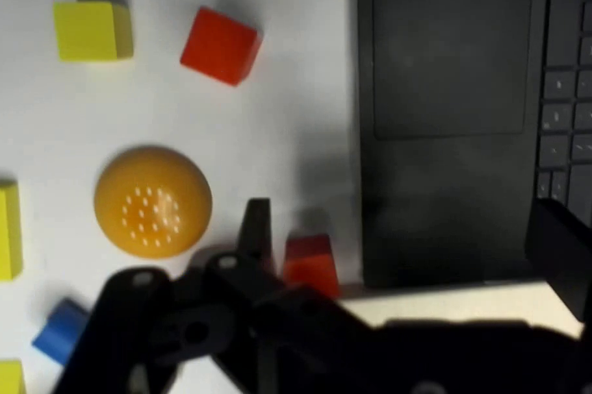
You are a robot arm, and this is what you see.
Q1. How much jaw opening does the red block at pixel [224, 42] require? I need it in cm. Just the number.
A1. 3.2

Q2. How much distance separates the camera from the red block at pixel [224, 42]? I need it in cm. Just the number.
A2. 22.0

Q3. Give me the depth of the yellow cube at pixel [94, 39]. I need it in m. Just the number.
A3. 0.245

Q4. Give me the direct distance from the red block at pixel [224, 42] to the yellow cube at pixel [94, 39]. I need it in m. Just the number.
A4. 0.076

